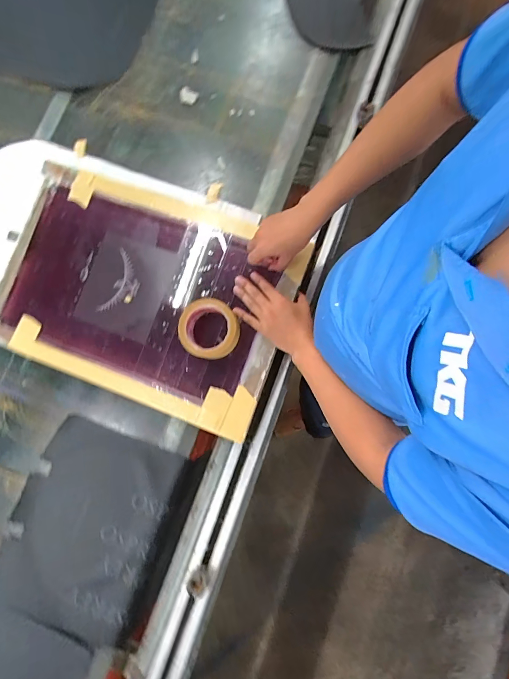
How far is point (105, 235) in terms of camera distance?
685mm

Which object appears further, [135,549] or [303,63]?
[303,63]

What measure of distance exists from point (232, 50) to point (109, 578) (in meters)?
1.15

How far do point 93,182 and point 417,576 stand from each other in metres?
1.64

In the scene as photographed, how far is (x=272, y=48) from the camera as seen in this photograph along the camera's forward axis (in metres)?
0.79

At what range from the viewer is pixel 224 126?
0.78 meters

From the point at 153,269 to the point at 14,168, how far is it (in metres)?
0.39

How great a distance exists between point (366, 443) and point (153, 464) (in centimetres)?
43.9

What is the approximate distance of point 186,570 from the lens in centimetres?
64.6

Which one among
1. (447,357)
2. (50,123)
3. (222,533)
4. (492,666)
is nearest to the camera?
(447,357)

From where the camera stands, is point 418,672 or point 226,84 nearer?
point 226,84

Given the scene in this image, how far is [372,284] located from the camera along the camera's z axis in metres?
0.39

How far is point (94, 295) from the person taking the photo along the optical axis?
681mm

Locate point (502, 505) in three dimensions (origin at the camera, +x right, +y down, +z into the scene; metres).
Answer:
(0.161, 0.107, 0.224)

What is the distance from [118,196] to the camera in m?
0.69

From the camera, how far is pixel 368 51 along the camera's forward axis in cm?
77.8

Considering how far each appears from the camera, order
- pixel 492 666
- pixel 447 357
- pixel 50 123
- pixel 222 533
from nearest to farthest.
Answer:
pixel 447 357
pixel 222 533
pixel 50 123
pixel 492 666

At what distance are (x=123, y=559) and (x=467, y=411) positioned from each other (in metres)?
0.68

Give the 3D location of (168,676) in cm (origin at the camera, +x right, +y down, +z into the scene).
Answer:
(-15.1, 59.0, 60.7)

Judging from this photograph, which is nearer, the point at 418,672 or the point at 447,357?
the point at 447,357

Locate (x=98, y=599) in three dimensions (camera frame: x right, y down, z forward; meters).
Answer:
(-0.292, 0.485, 0.647)

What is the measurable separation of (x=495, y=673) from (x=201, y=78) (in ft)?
6.72

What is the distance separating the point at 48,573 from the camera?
653 millimetres
